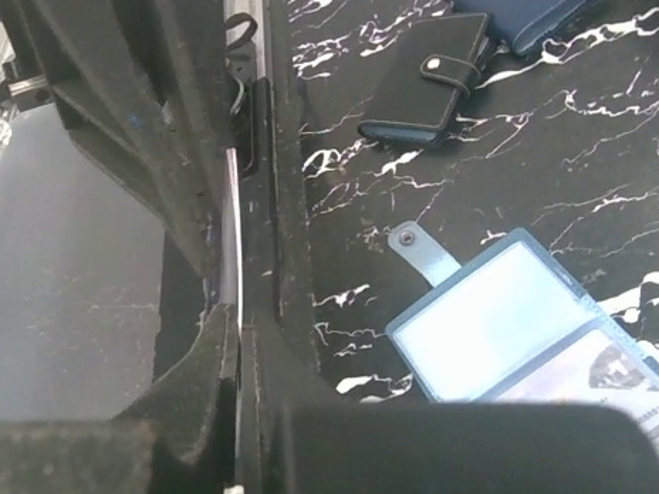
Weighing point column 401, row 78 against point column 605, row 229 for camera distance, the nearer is point column 605, row 229.
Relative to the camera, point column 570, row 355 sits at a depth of thirty-three centimetres.
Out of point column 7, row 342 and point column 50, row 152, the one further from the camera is point column 50, row 152.
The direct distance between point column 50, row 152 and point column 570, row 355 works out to seventy-four centimetres.
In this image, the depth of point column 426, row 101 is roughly forty-six centimetres.
